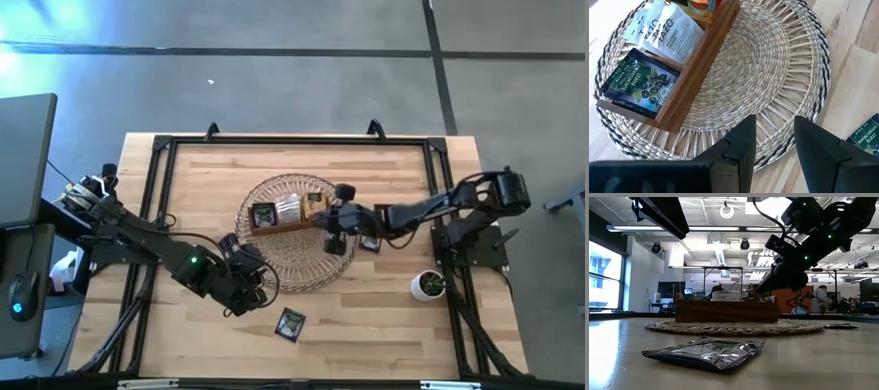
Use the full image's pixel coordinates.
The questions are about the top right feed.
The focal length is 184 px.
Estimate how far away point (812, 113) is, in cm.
25.6
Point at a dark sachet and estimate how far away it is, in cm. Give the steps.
Pixel: (636, 83)
Opposite edges: (614, 70), (665, 99)
Size in the image = √((665 - 614)² + (99 - 70)²) = 59 px
True size ≈ 6.8 cm
Distance = focal length · true size / size in the image = 184 · 6.8 / 59 = 21.2 cm
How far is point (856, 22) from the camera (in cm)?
31.8
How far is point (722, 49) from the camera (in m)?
0.302
